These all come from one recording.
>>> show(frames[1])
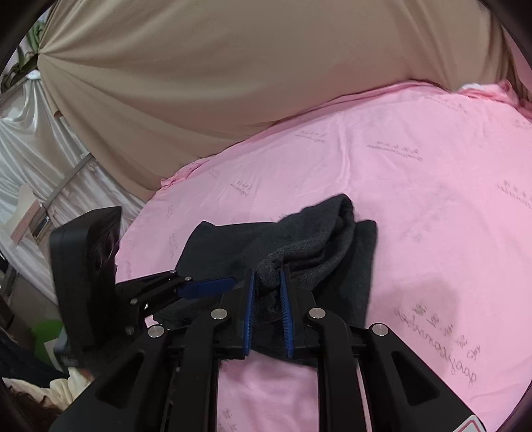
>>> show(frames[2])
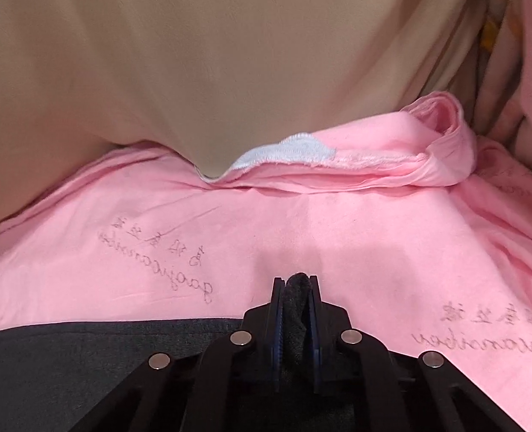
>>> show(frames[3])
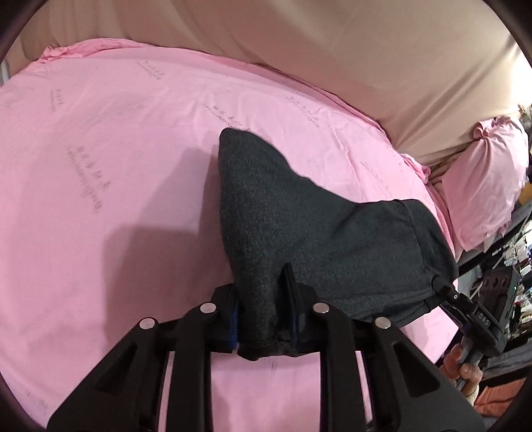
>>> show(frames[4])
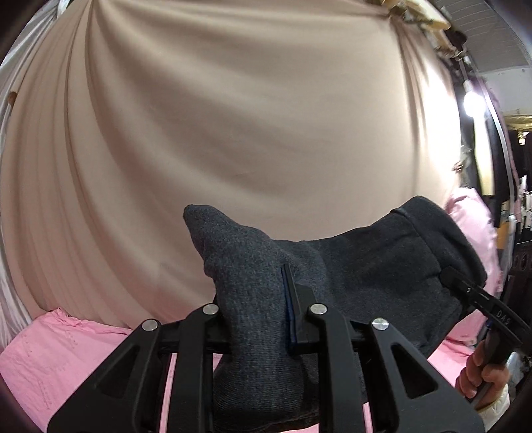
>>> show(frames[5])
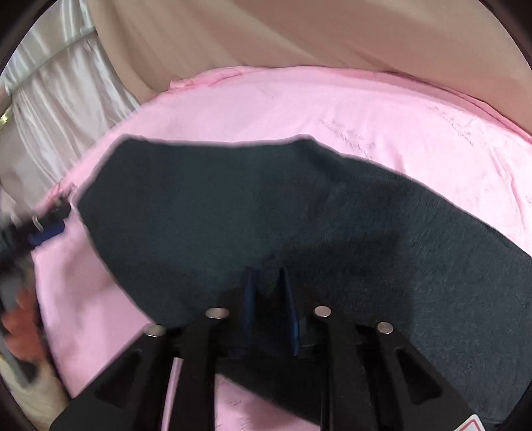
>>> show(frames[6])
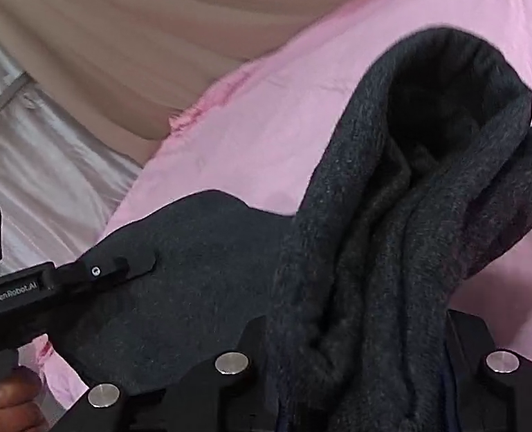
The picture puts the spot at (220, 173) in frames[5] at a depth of 19.2 centimetres.
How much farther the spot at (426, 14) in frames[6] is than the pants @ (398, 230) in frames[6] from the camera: 37.3 centimetres.
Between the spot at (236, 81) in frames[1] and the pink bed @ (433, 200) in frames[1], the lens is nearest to the pink bed @ (433, 200) in frames[1].
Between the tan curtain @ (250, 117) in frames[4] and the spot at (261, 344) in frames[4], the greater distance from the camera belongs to the tan curtain @ (250, 117) in frames[4].
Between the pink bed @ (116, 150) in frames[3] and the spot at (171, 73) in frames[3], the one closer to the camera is the pink bed @ (116, 150) in frames[3].
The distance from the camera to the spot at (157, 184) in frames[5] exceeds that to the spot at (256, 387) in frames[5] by 11.5 centimetres.
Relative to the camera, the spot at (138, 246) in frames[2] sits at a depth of 17.2 centimetres.
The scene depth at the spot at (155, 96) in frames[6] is 96.0 centimetres.
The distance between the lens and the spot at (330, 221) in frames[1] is 19.7 centimetres.
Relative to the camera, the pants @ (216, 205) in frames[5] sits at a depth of 17.0 centimetres.
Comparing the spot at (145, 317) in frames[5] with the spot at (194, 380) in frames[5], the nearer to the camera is the spot at (194, 380) in frames[5].
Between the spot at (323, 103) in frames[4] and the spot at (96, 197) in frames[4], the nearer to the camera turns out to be the spot at (96, 197) in frames[4].
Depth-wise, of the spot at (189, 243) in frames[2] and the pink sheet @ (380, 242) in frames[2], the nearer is the pink sheet @ (380, 242) in frames[2].
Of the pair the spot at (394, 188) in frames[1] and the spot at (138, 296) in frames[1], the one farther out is the spot at (394, 188) in frames[1].
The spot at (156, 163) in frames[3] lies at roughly 19.6 centimetres from the camera.
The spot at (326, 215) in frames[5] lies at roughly 14.2 centimetres from the camera.
